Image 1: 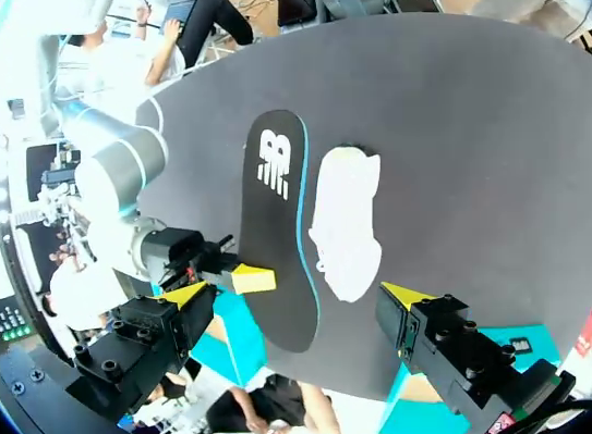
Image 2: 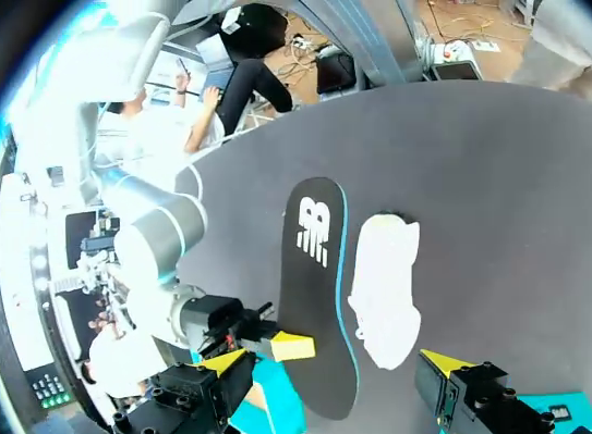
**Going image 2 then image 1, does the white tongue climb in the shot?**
Yes

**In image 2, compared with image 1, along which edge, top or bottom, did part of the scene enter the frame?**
Top

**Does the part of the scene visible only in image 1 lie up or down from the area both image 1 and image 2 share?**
Down

